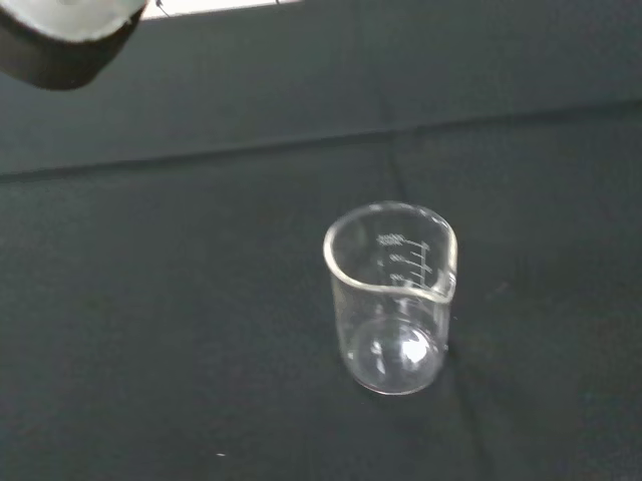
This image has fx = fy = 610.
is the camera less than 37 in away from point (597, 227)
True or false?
True.
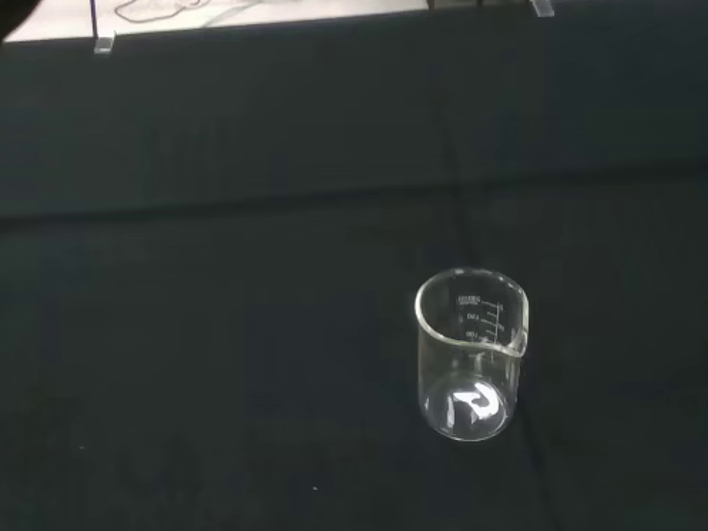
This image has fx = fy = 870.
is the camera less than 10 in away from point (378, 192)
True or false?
False.
